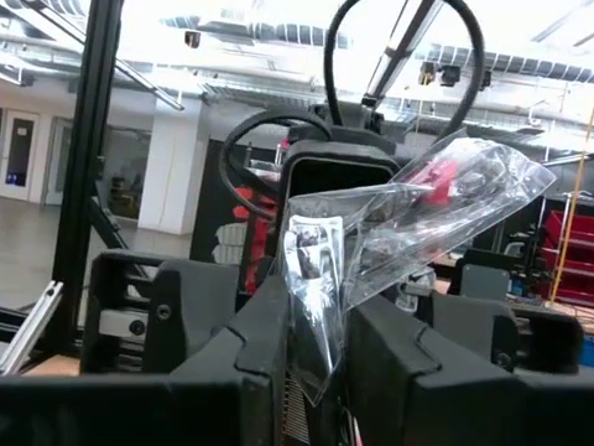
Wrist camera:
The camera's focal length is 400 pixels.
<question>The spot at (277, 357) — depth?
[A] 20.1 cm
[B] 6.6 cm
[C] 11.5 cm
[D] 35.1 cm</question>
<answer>B</answer>
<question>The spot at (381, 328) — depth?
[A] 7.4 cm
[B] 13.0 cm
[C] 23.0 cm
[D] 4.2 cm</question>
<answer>A</answer>
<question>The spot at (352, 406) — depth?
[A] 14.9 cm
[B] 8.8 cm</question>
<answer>B</answer>
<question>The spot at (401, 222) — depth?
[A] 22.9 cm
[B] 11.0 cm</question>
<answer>B</answer>
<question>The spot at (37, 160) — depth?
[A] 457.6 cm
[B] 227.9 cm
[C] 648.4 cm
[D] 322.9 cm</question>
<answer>A</answer>
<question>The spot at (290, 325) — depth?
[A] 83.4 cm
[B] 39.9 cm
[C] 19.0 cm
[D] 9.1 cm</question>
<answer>D</answer>
